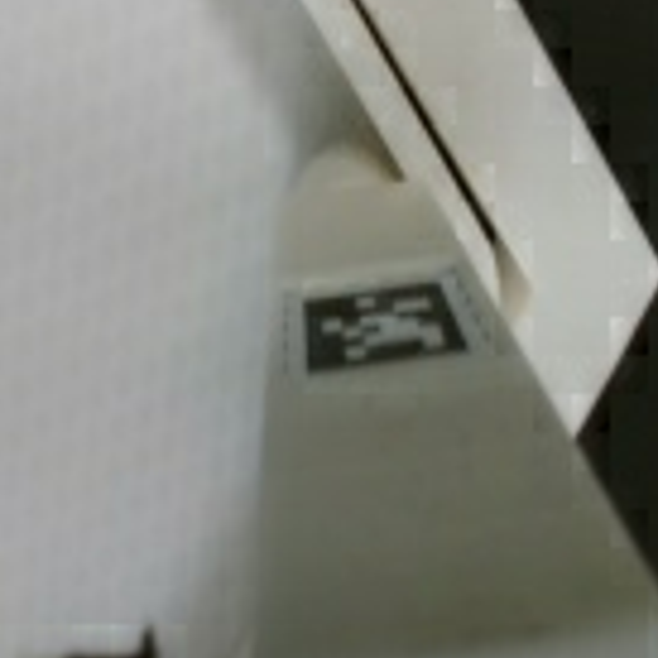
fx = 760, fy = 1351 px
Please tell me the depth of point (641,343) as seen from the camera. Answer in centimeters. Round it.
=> about 19 cm
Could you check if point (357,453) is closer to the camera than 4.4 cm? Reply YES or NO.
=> NO
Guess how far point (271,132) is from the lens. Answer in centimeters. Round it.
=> about 17 cm
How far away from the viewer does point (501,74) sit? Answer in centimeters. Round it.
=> about 15 cm
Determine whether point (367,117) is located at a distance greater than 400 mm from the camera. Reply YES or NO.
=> NO
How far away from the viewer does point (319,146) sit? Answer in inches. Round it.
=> about 7 in
